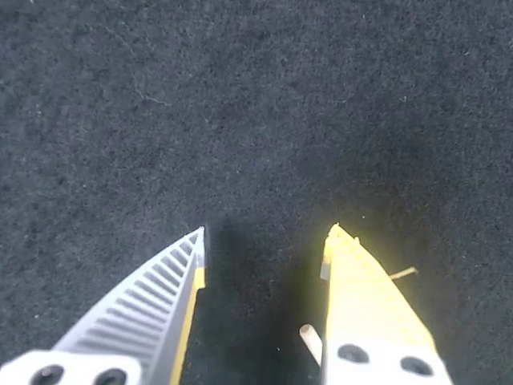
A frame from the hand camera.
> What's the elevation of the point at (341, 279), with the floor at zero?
roughly 0.048 metres
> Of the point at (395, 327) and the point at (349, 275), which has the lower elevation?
the point at (349, 275)
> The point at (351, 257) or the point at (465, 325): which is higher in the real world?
the point at (351, 257)
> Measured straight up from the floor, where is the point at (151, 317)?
roughly 0.054 metres
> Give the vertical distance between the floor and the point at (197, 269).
roughly 0.031 metres
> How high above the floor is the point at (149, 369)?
roughly 0.069 metres
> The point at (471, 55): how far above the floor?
roughly 0.000 metres
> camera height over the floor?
roughly 0.140 metres
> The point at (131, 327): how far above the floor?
roughly 0.057 metres
